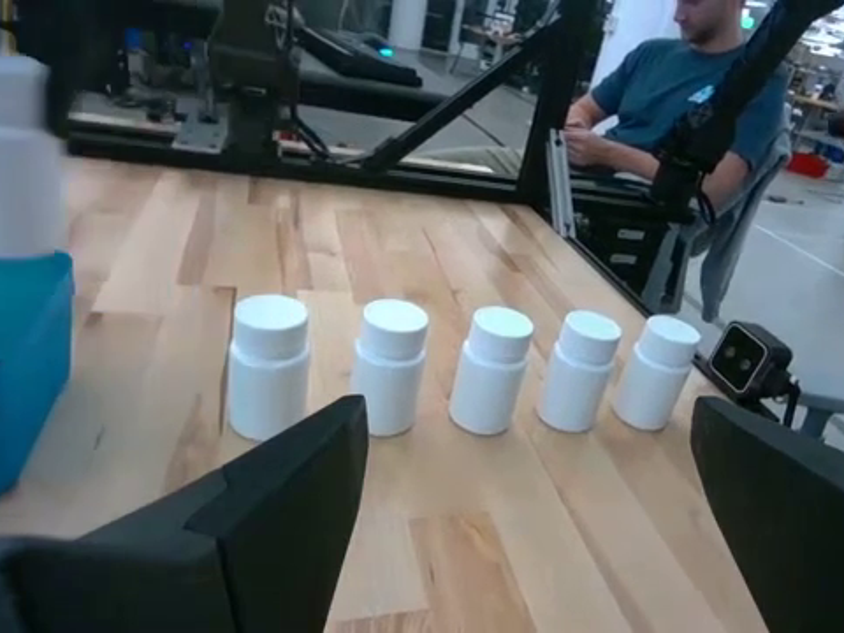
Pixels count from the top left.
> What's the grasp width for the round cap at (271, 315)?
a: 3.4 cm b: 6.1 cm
a
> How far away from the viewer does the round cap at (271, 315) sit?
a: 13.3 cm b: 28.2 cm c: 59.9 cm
b
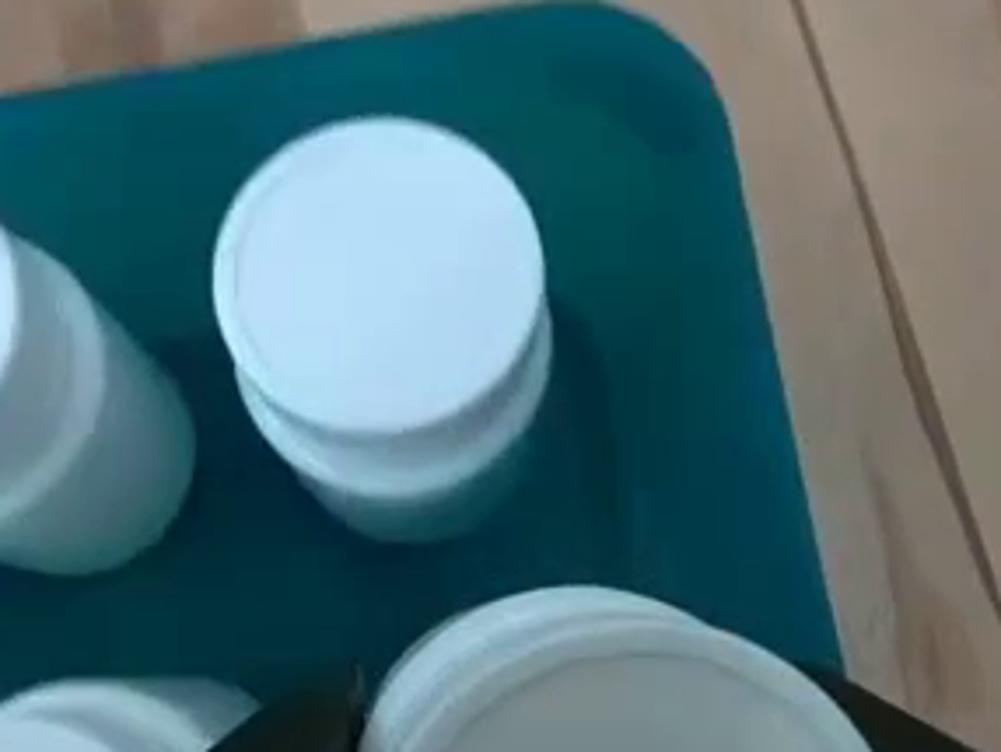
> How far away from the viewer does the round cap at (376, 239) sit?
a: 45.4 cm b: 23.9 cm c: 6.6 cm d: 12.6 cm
d
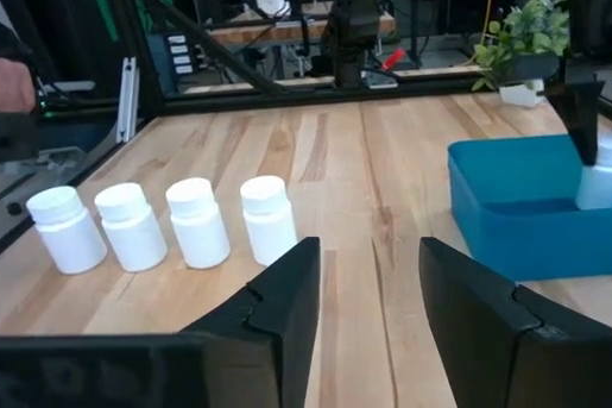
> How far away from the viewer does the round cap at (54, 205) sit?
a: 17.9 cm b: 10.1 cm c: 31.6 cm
c
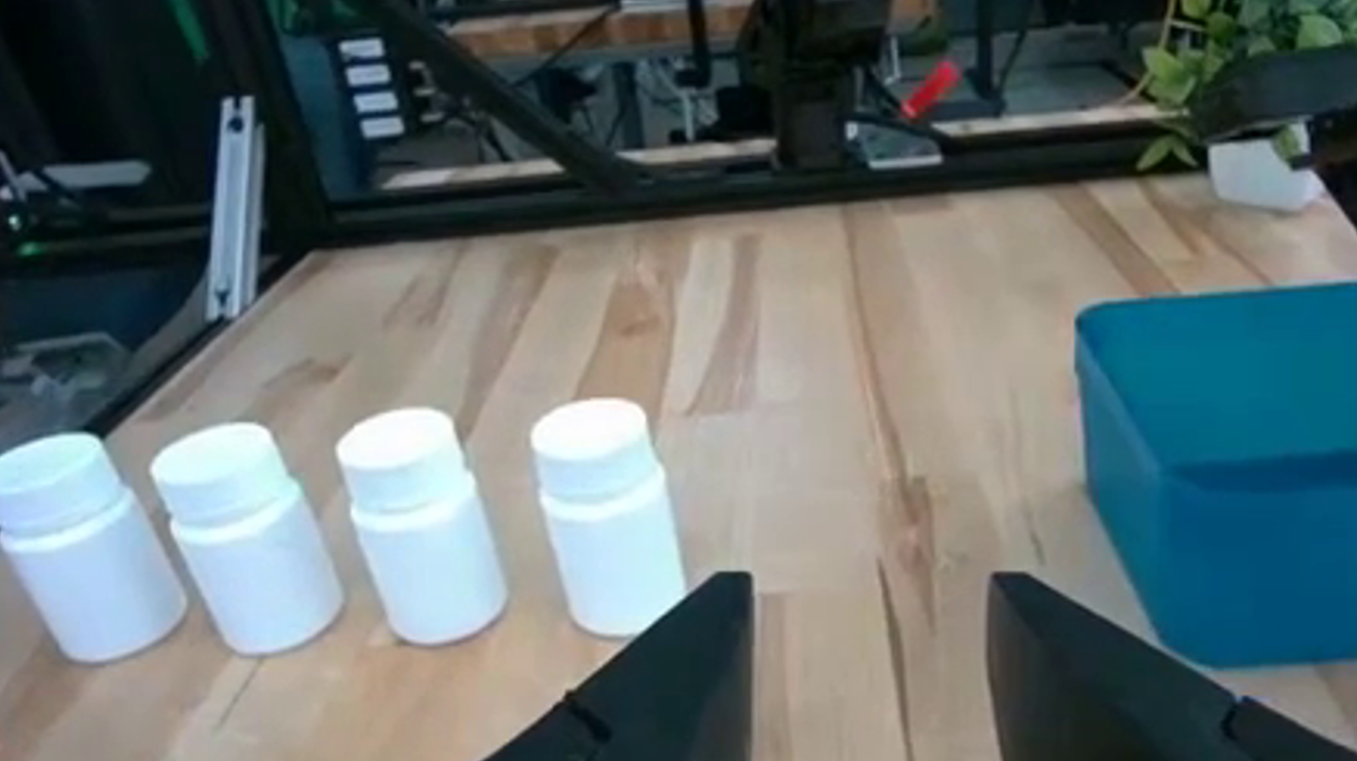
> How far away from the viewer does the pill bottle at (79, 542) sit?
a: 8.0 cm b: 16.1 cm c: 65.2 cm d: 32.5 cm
d
